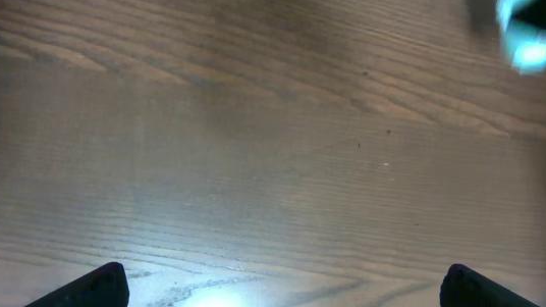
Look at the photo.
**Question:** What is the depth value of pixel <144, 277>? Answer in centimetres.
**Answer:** 30.9 cm

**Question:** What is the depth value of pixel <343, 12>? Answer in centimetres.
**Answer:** 35.6 cm

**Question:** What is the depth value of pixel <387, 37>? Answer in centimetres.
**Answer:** 36.5 cm

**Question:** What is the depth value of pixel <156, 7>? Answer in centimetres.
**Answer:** 32.2 cm

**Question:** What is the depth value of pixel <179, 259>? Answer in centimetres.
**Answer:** 31.5 cm

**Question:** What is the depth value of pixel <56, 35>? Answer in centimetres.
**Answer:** 30.5 cm

